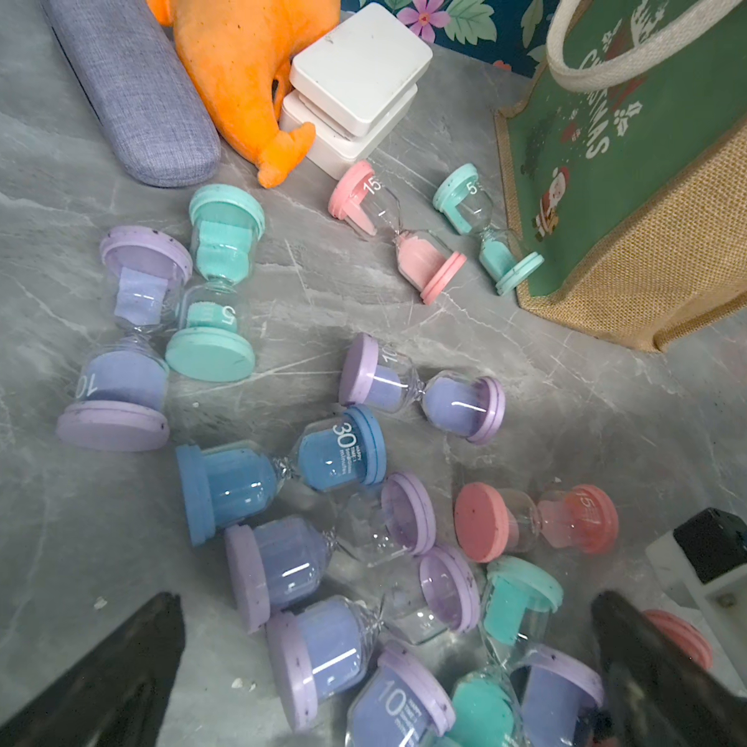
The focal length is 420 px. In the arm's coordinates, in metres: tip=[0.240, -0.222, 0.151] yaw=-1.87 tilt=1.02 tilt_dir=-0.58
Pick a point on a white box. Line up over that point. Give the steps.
White box: pixel (361, 66)
Going straight down, the gripper lands at: (289, 613)
Offset right in the image ~ 0.006 m
Offset up in the image ~ 0.344 m
Image right, in the arm's axes = (cos(yaw), sin(yaw)) = (cos(-1.87), sin(-1.87)) = (-0.295, -0.956)
Image up, in the arm's axes = (-sin(yaw), cos(yaw)) = (0.956, -0.295)
Move = offset right * image right + offset up * image up = 0.006 * (-0.295, -0.956) + 0.344 * (0.956, -0.295) = (0.327, -0.107) m
Goal = tip + move = (0.240, -0.222) + (0.327, -0.107) = (0.567, -0.329) m
Length of the move = sqrt(0.327**2 + (-0.107)**2) = 0.344 m
Already lined up (within 0.02 m)? 0.344 >= 0.02, so no
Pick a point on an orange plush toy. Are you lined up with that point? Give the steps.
Orange plush toy: pixel (237, 40)
Going straight down, the gripper lands at: (289, 613)
Offset right in the image ~ -0.078 m
Offset up in the image ~ 0.308 m
Image right, in the arm's axes = (cos(yaw), sin(yaw)) = (cos(-1.87), sin(-1.87)) = (-0.295, -0.956)
Image up, in the arm's axes = (-sin(yaw), cos(yaw)) = (0.956, -0.295)
Move = offset right * image right + offset up * image up = -0.078 * (-0.295, -0.956) + 0.308 * (0.956, -0.295) = (0.317, -0.016) m
Goal = tip + move = (0.240, -0.222) + (0.317, -0.016) = (0.557, -0.238) m
Length of the move = sqrt(0.317**2 + (-0.016)**2) = 0.317 m
Lined up (within 0.02 m)? 0.317 >= 0.02, so no
